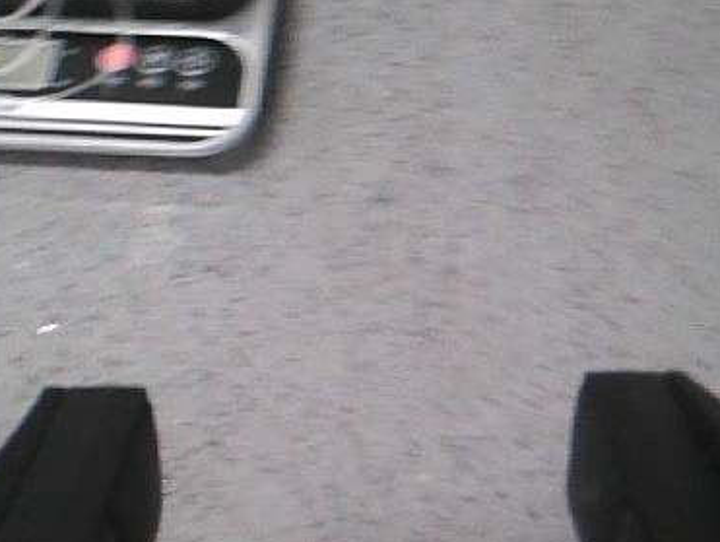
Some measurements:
From the viewpoint of this shot, is point (x=590, y=488) under 7 inches away? Write 1 for yes and 0 for no. -> 1
Which is the far one, point (x=660, y=539) or point (x=501, y=22)? Answer in a sentence. -> Of point (x=660, y=539) and point (x=501, y=22), the one with the larger depth is point (x=501, y=22).
Point (x=404, y=317) is less than 24 inches from camera, true? Write 1 for yes and 0 for no. -> 1
Tell me the distance between point (x=590, y=488) and point (x=501, y=22). Report lengths in inches. Answer in a sentence. -> Point (x=590, y=488) and point (x=501, y=22) sit about 11.4 inches from each other.
Point (x=136, y=333) — depth? Report lengths in inches. Answer in a sentence. -> The depth of point (x=136, y=333) is 12.3 inches.
Give me the depth of point (x=474, y=197). Report lengths in inches. Answer in a sentence. -> The camera depth at point (x=474, y=197) is 13.0 inches.
Checking: how far is point (x=313, y=381) from my camera right now? Report lengths in inches. Answer in a sentence. -> The distance from the camera to point (x=313, y=381) is 11.9 inches.
